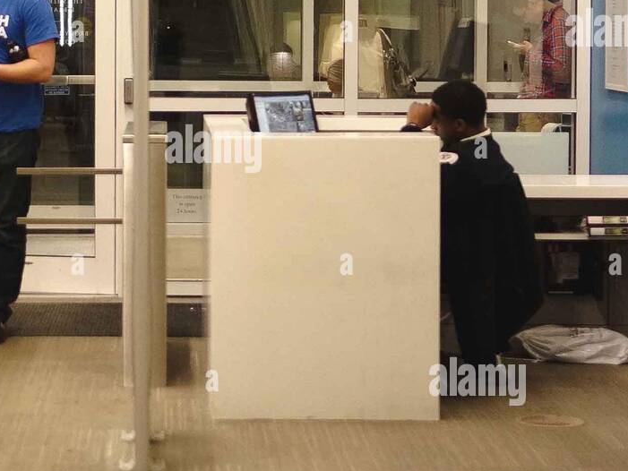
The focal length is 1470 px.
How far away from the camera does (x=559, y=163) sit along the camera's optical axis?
7.47 metres

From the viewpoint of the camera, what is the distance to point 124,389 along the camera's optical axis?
18.4ft

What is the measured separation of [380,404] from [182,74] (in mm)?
2706

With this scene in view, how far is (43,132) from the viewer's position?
7.43 meters

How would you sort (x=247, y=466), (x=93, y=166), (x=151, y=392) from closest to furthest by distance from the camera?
(x=247, y=466), (x=151, y=392), (x=93, y=166)

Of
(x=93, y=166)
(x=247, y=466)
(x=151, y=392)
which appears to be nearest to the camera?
(x=247, y=466)

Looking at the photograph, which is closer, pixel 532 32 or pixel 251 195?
pixel 251 195

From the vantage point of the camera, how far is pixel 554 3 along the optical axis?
7434 millimetres

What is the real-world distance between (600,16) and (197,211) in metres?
2.20

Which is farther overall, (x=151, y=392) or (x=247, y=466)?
(x=151, y=392)

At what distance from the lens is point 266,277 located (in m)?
5.03

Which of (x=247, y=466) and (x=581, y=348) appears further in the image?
(x=581, y=348)

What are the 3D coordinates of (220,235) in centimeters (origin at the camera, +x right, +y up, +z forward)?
(-32, 0, 501)

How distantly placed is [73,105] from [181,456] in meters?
3.11

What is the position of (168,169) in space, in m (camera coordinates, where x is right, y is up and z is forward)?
(-0.74, 0.33, 7.46)

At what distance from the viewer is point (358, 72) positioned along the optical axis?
738 centimetres

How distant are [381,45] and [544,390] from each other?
2.32m

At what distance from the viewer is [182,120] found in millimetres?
7329

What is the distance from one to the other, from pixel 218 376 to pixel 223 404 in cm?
10

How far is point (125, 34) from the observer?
7.25 m

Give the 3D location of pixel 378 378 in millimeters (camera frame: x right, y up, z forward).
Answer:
(221, -491, 5118)

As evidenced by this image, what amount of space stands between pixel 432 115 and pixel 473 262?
62 centimetres

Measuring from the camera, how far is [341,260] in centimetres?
504
